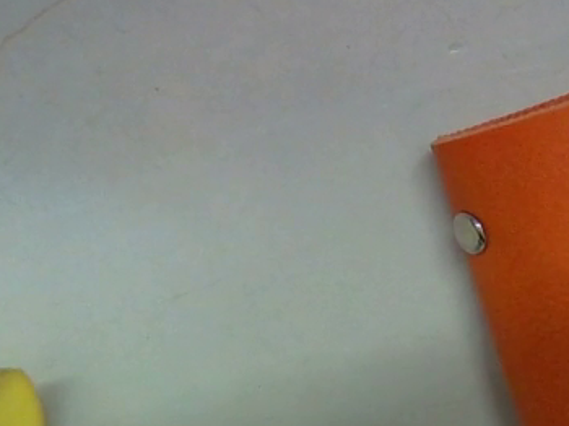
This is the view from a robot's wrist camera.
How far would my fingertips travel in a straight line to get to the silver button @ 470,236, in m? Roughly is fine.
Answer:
About 0.03 m.
